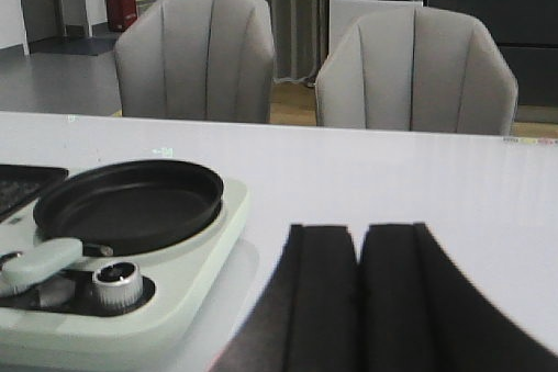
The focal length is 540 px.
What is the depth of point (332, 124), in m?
1.293
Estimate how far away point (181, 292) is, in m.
0.406
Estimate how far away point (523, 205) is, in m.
0.682
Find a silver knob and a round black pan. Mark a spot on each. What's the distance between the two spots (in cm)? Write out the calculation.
Silver knob: at (118, 279), depth ≈ 38.7 cm
Round black pan: at (130, 207), depth ≈ 53.5 cm
Offset across the image ≈ 5.7 cm
Depth offset = 53.5 − 38.7 = 14.8 cm
Straight-line distance = √(offset across the image² + depth offset²) = √(5.7² + 14.8²) = 15.9 cm
